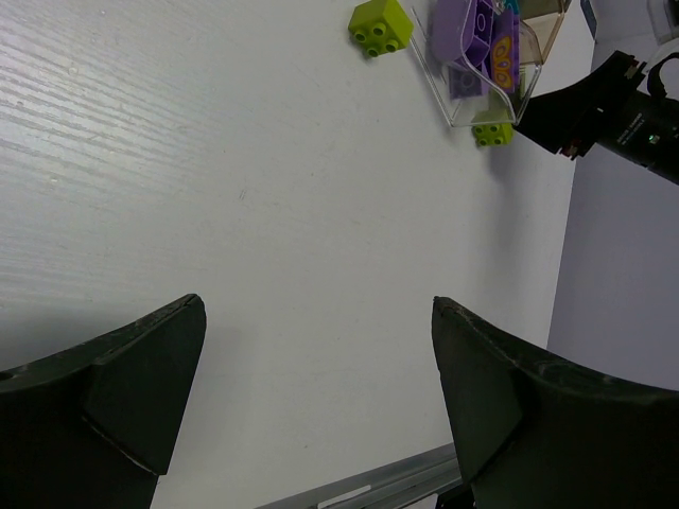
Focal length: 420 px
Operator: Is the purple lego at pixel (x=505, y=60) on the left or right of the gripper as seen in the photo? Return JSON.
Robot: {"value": "right"}
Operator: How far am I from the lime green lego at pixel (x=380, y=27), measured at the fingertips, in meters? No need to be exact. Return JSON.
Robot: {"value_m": 0.22}
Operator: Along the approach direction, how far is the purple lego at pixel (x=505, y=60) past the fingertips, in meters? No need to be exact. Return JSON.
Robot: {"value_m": 0.28}
